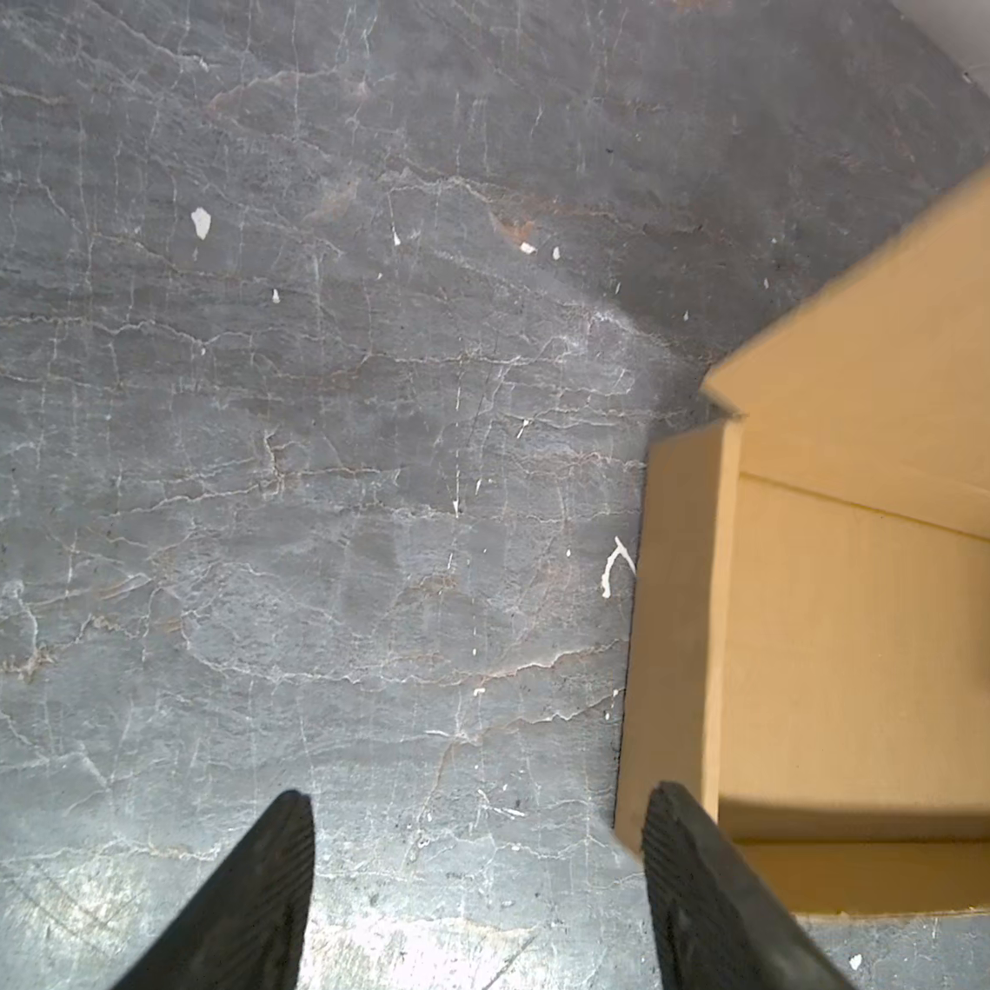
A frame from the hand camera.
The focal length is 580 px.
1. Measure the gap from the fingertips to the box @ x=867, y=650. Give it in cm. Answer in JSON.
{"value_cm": 28.5}
